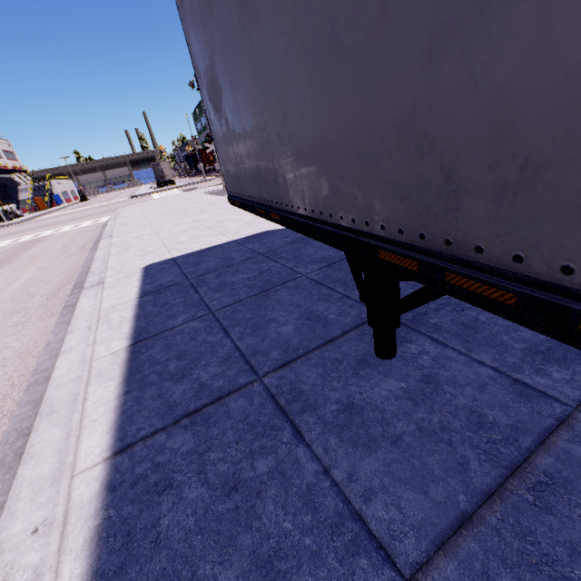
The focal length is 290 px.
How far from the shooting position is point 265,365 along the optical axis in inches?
91.0

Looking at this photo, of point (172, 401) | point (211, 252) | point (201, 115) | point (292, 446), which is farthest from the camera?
point (201, 115)

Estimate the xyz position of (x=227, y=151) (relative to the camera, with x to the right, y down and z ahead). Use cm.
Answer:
(-79, -175, 365)

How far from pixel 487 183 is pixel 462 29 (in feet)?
1.36

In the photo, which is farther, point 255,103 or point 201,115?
point 201,115

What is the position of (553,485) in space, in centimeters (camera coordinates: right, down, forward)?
(113, 84, 125)

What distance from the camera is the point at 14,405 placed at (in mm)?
2893

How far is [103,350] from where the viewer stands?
3.00 metres

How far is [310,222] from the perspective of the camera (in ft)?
6.64

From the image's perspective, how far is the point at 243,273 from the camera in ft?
13.9

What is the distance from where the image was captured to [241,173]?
11.2 ft

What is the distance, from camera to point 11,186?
59.4 metres

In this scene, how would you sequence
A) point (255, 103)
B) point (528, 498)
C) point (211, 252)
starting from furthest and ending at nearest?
point (211, 252), point (255, 103), point (528, 498)

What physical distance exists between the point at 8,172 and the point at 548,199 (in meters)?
82.1

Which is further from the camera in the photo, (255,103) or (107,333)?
(107,333)

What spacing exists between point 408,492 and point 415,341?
3.71ft

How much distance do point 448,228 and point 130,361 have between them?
2813 millimetres

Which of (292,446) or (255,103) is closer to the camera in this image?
(292,446)

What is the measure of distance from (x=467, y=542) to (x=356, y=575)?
1.48 ft

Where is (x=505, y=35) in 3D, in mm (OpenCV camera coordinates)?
(521, -618, 705)

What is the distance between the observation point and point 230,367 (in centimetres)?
238

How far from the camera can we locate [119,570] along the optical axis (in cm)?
127

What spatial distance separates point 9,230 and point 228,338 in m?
33.7
